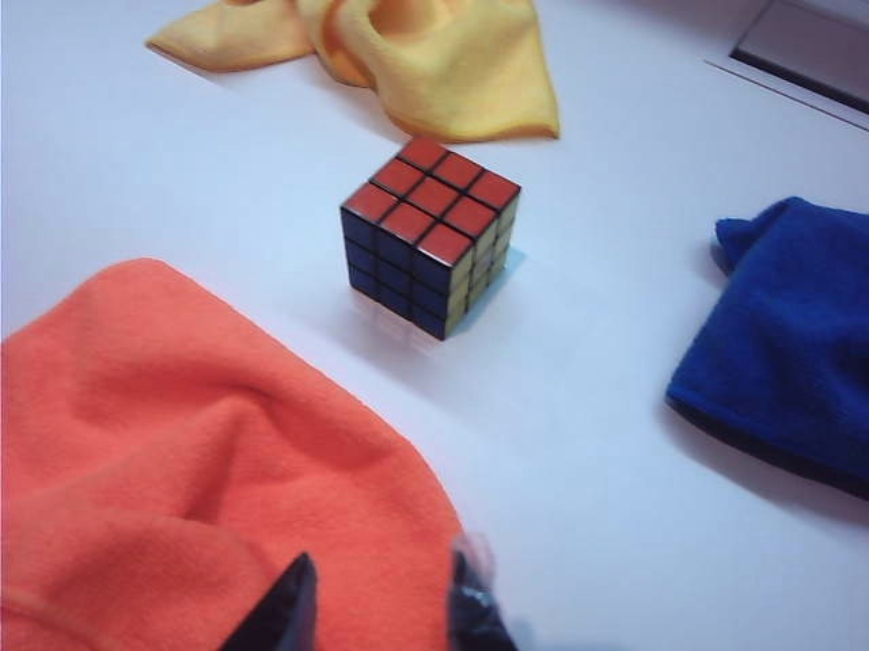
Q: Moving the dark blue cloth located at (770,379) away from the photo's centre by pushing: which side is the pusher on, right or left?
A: Left.
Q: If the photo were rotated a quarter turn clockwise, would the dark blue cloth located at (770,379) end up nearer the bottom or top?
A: Bottom.
